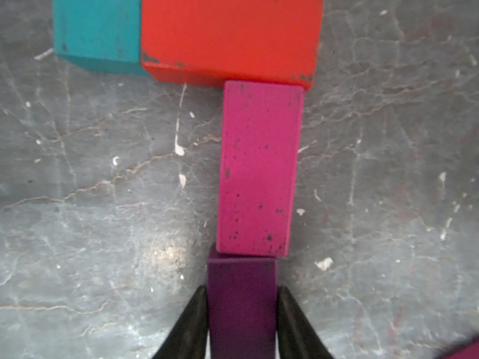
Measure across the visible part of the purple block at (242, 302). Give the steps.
Actual size ≈ 2.8 cm
Edges: (207, 302), (277, 302)
Size in the image = 277 − 207 = 70 px
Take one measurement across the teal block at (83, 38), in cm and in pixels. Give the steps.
Actual size ≈ 2.9 cm
Edges: (53, 38), (140, 38)
Size in the image = 140 − 53 = 87 px
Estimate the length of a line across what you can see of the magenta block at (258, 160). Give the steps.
Actual size ≈ 6.0 cm
Edges: (250, 254), (265, 83)
Size in the image = √((265 − 250)² + (254 − 83)²) = 172 px
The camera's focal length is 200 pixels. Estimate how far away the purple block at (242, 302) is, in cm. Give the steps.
Depth = focal length × actual size ÷ size in the image = 200 × 2.8 ÷ 70 = 8.0 cm
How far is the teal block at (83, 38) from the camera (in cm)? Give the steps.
Depth = focal length × actual size ÷ size in the image = 200 × 2.9 ÷ 87 = 6.7 cm
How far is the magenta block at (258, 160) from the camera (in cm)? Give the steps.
Depth = focal length × actual size ÷ size in the image = 200 × 6.0 ÷ 172 = 7.0 cm
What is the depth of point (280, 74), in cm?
6.8
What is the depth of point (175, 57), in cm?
6.7
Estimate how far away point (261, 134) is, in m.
0.072
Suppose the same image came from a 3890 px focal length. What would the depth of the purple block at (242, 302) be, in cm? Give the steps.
Depth = focal length × actual size ÷ size in the image = 3890 × 2.8 ÷ 70 = 155.6 cm
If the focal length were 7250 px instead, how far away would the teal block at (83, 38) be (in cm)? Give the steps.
Depth = focal length × actual size ÷ size in the image = 7250 × 2.9 ÷ 87 = 241.7 cm
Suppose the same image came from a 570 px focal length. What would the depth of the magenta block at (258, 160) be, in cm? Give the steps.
Depth = focal length × actual size ÷ size in the image = 570 × 6.0 ÷ 172 = 19.9 cm
